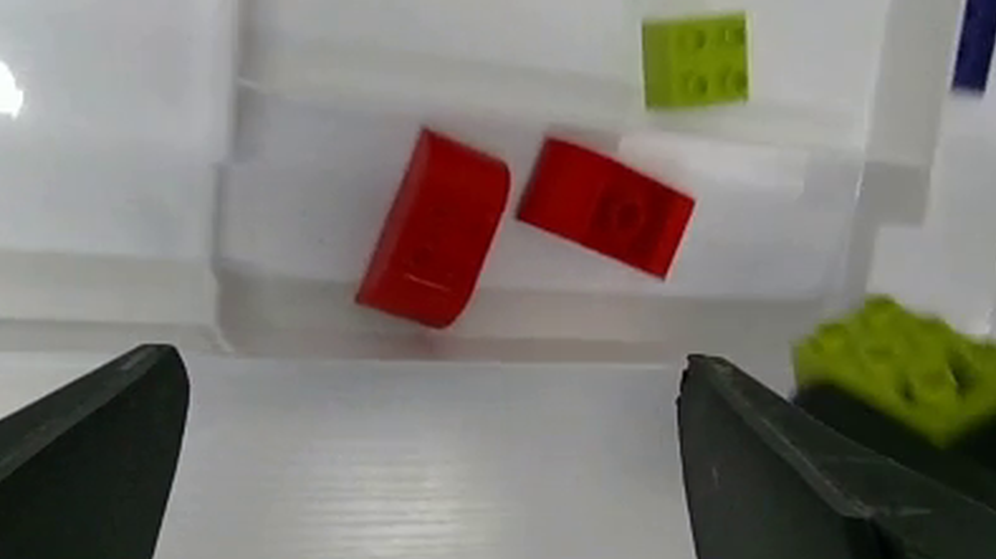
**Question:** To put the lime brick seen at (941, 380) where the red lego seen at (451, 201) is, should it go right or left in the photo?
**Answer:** Left

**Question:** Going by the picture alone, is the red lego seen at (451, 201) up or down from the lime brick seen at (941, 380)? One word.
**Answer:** Up

